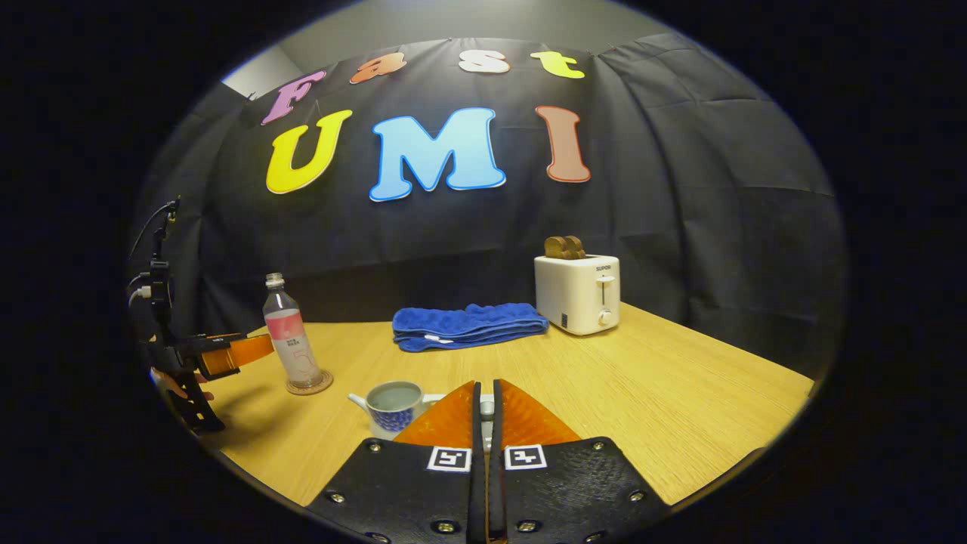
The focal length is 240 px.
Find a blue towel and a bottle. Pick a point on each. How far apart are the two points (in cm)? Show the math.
Blue towel: at (448, 329), depth ≈ 50.3 cm
Bottle: at (280, 310), depth ≈ 25.0 cm
Difference across the image ≈ 22.2 cm
Depth difference = 50.3 − 25.0 = 25.3 cm
Total distance = √(difference across the image² + depth difference²) = √(22.2² + 25.3²) = 33.7 cm
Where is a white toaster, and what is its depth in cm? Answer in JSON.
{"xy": [579, 282], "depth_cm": 42.9}
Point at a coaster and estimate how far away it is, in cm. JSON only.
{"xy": [323, 384], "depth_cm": 28.6}
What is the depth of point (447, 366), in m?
0.38
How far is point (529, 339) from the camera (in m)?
0.47
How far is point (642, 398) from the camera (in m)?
0.21
